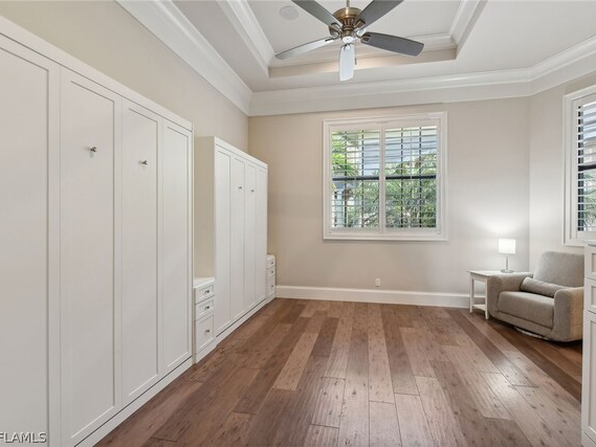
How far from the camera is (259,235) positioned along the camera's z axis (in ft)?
13.1

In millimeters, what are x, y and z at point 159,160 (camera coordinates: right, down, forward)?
(-1034, -472, 2130)

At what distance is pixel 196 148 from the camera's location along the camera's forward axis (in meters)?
2.86

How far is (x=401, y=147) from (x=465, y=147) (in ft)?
2.91

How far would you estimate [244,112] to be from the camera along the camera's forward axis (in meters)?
4.53

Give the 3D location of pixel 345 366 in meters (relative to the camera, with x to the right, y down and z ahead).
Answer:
(0.41, 1.24, 2.41)

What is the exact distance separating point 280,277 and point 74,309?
329 cm

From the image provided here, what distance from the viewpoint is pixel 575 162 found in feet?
10.8

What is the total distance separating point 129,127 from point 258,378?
205 cm

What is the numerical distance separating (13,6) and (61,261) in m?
1.42

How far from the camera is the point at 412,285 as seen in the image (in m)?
4.15

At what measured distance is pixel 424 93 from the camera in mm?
4049

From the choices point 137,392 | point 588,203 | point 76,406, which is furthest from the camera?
point 588,203

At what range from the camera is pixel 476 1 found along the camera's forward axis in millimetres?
2683

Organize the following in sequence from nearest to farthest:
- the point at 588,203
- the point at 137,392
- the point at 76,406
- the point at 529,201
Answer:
the point at 76,406 → the point at 137,392 → the point at 588,203 → the point at 529,201

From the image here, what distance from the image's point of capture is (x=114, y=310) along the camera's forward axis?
5.65 feet

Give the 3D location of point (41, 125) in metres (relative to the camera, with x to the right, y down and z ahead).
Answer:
(-1.17, -0.45, 1.31)

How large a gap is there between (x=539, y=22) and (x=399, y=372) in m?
3.69

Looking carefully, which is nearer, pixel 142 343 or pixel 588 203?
pixel 142 343

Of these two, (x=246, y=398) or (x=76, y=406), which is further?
(x=246, y=398)

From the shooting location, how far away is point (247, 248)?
360 cm

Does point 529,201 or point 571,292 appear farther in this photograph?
point 529,201

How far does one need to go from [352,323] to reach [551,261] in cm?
254
